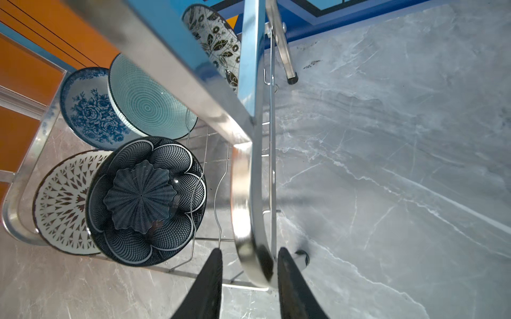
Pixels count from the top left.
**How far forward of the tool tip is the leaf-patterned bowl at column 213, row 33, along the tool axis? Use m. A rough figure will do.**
~0.18 metres

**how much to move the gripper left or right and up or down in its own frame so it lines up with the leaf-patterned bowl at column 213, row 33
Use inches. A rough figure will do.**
Left: 2 inches and up: 4 inches

